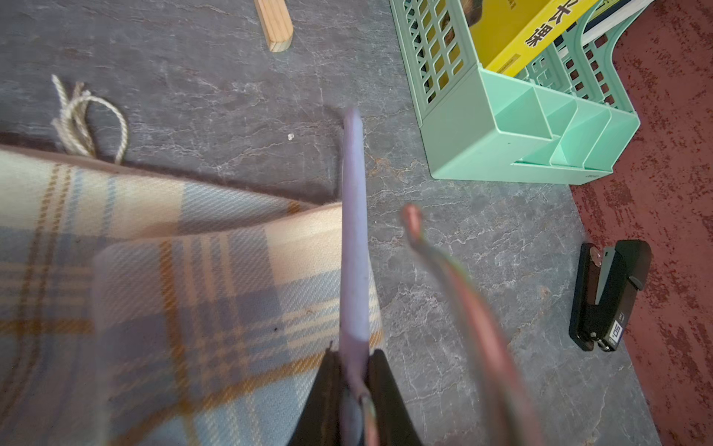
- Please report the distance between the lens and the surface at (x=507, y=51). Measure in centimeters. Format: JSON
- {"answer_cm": 23.3}
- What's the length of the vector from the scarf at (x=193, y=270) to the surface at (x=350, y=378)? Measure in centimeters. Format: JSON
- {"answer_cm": 11.6}
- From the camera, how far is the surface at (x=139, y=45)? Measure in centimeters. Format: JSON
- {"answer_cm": 20.9}
